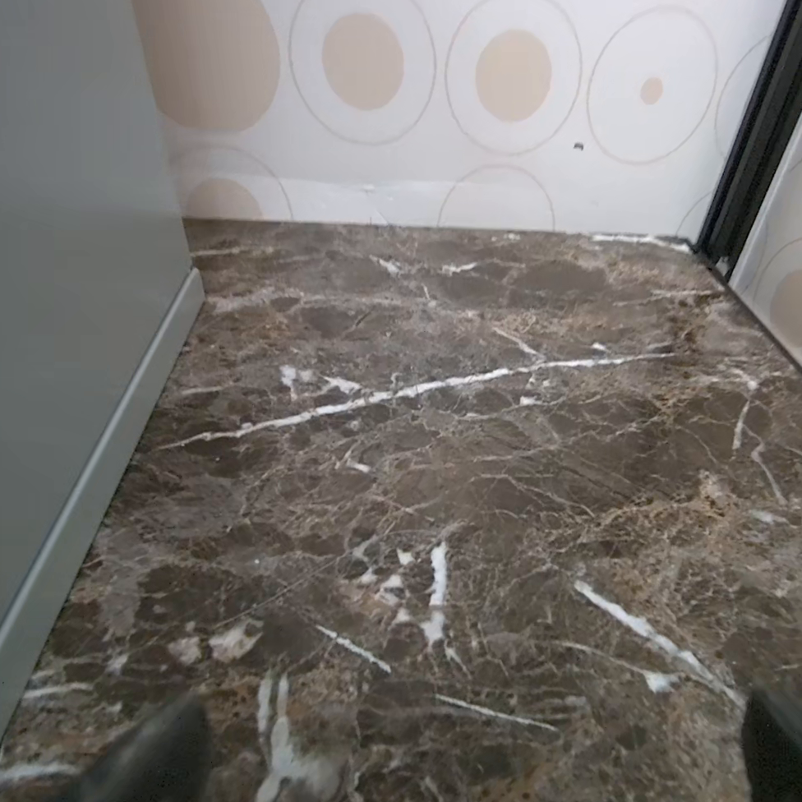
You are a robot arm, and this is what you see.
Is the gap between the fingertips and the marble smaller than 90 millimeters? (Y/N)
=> N.
